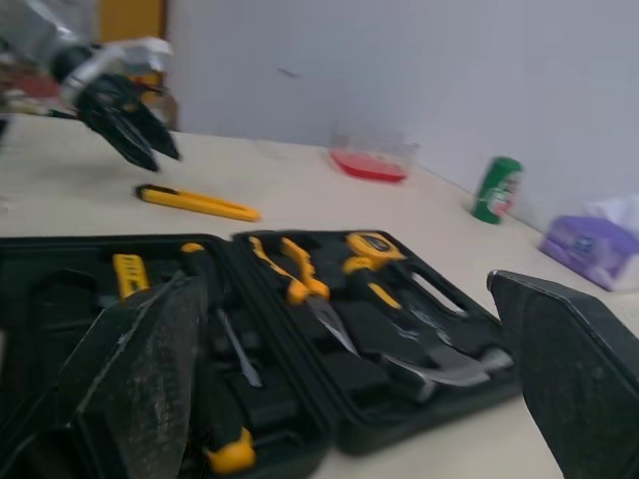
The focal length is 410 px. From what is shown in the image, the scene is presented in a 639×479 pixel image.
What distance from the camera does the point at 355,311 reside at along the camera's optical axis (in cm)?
31.6

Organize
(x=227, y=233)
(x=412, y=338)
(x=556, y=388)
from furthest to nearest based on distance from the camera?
1. (x=227, y=233)
2. (x=412, y=338)
3. (x=556, y=388)

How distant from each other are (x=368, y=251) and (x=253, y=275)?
0.129m

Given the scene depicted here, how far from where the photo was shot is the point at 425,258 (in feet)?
1.644

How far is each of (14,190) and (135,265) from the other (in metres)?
0.215

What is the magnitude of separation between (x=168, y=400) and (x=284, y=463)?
5.42 inches

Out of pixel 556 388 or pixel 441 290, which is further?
pixel 441 290

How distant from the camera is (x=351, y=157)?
79.9 centimetres

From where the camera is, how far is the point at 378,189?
0.724 m

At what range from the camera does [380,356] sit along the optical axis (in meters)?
0.274

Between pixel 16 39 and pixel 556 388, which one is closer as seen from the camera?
pixel 556 388

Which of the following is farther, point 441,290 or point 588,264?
point 588,264

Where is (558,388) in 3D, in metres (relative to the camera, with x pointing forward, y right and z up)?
(0.072, 0.043, -0.027)

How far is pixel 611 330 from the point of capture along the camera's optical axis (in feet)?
0.211

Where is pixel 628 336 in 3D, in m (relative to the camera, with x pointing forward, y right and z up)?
(0.063, 0.049, -0.015)

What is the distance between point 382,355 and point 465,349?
75 mm

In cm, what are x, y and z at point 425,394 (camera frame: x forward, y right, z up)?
(25.9, 6.8, -10.0)

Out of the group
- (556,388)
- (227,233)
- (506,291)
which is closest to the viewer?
(556,388)

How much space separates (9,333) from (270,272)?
0.176m

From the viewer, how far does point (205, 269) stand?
1.060 feet

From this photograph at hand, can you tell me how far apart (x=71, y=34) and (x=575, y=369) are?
20.05 inches

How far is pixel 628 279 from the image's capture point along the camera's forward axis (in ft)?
1.804

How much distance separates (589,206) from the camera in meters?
0.622
